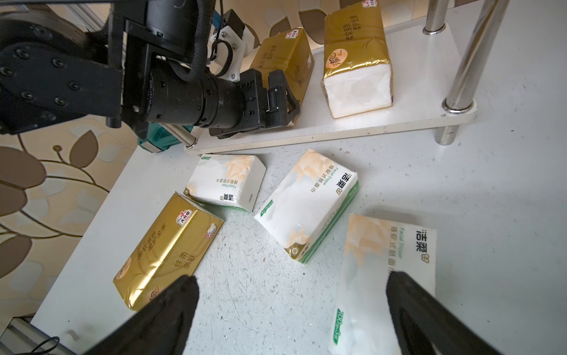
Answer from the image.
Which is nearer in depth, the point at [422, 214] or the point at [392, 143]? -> the point at [422, 214]
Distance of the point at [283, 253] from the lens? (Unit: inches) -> around 12 in
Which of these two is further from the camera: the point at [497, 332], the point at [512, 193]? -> the point at [512, 193]
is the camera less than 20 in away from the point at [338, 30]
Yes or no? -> yes
